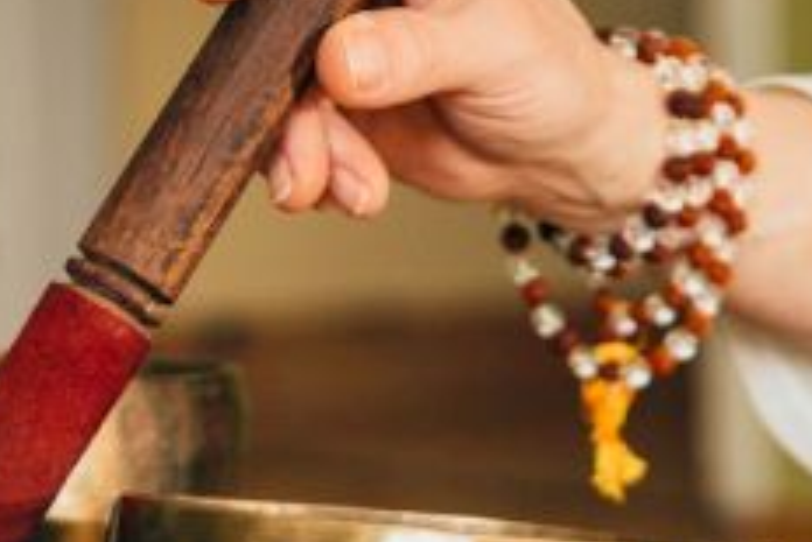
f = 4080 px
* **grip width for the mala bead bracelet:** 58 mm.
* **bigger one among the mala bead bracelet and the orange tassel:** The mala bead bracelet.
